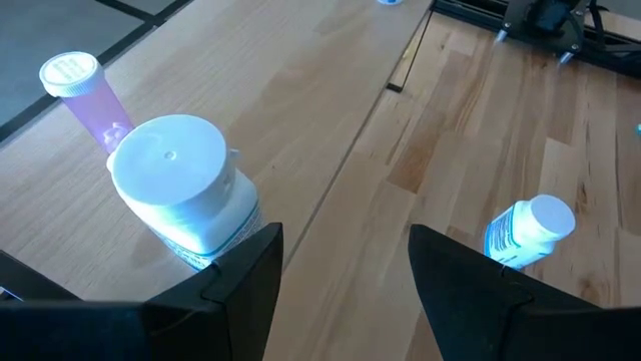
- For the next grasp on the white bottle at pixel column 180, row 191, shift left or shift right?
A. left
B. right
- A.
